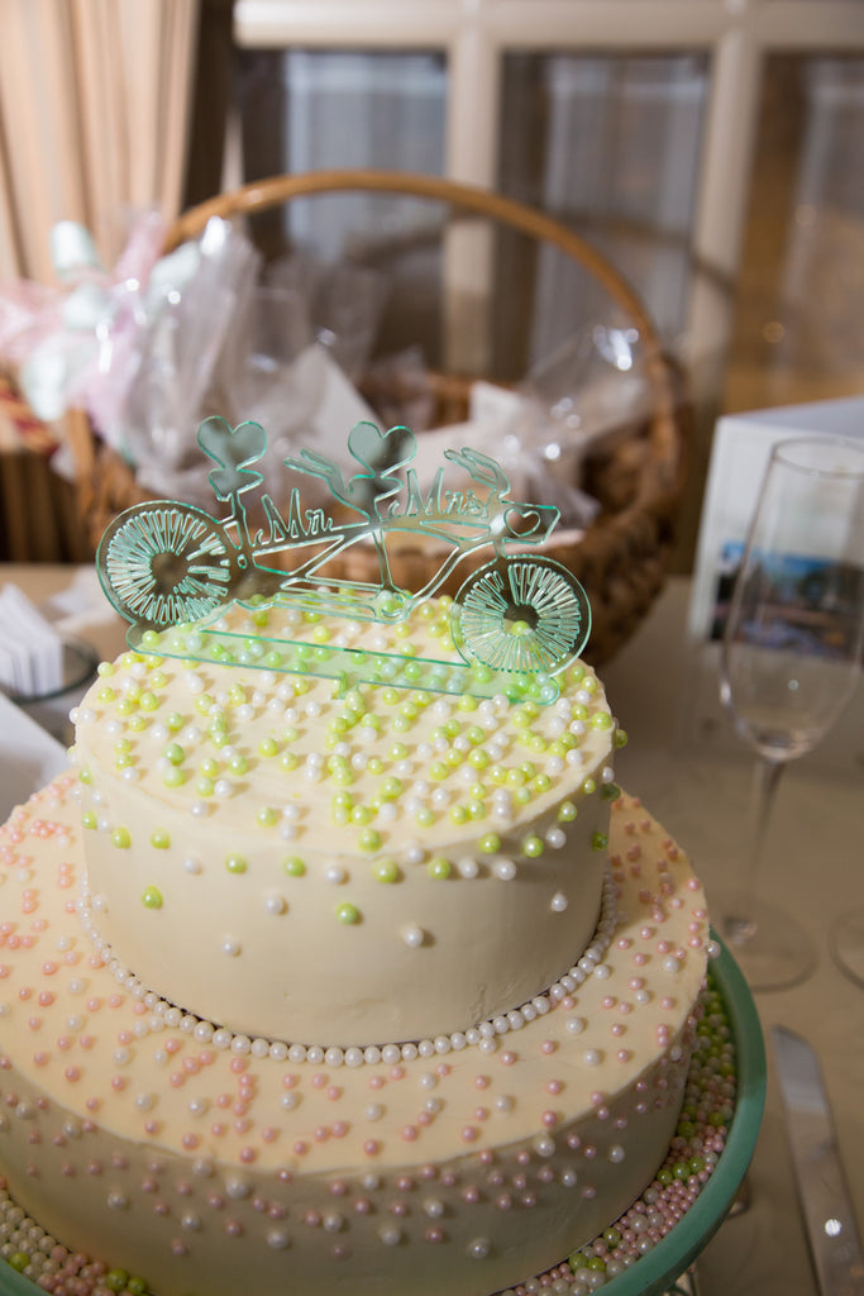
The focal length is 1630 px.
> Is the bicycle wheel near (521, 615) more than 9 cm wide, edge to edge? Format: JSON
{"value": false}
> What's the actual width across the cake top tier near (339, 838)? I need it in centimetres. Format: JSON
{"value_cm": 15.7}
> From the image, estimate how long the tandem bicycle cake topper near (310, 570) really is. I need it in centimetres. Format: JSON
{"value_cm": 16.1}
